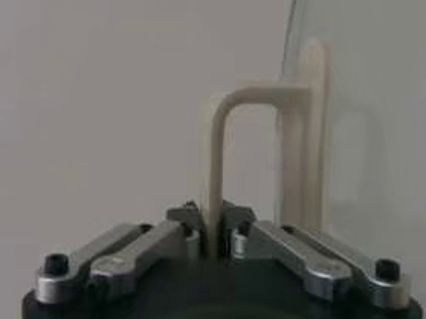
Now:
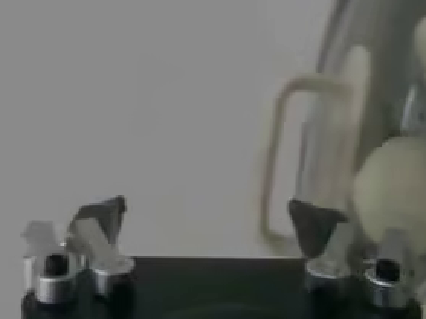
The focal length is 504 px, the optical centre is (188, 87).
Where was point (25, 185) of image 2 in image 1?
out of view
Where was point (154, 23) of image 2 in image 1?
out of view
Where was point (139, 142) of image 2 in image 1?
out of view
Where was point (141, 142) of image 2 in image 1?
out of view
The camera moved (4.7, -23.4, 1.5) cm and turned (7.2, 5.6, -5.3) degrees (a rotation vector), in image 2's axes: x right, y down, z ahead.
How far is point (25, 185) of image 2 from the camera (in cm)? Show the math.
Match in image 1: out of view, so can't triangulate
Estimated depth ≈ 58.9 cm
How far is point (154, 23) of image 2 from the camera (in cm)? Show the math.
Match in image 1: out of view, so can't triangulate
Estimated depth ≈ 58.7 cm
